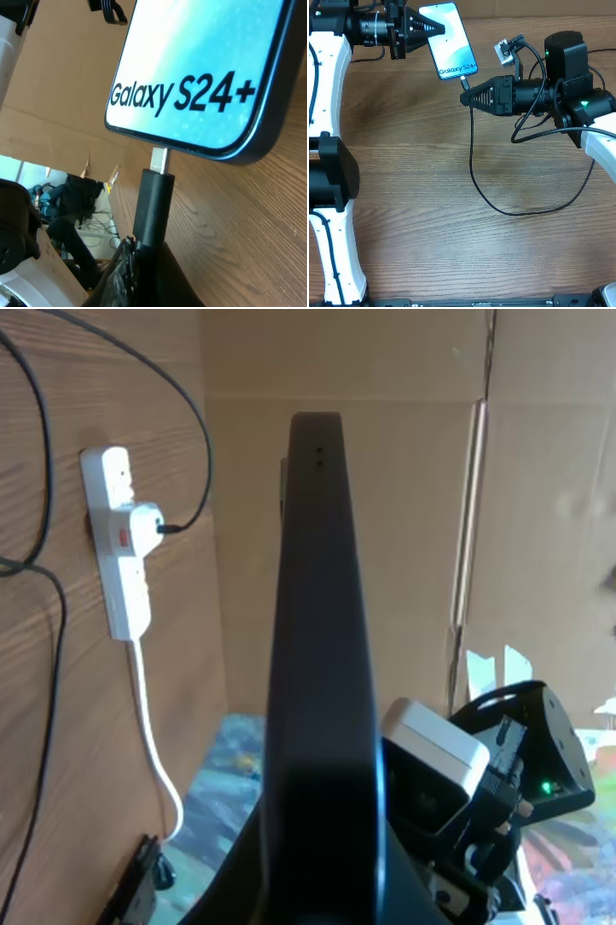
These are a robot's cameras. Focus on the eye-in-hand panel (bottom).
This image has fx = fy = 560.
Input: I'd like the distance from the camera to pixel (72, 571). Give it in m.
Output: 0.543 metres
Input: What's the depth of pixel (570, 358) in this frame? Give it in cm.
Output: 81.0 centimetres
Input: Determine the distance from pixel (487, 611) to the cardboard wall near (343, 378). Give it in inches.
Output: 18.2 inches
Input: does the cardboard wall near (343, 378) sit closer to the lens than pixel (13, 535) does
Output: No
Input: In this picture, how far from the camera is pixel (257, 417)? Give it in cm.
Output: 90.9 centimetres
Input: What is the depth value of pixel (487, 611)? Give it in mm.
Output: 978 millimetres
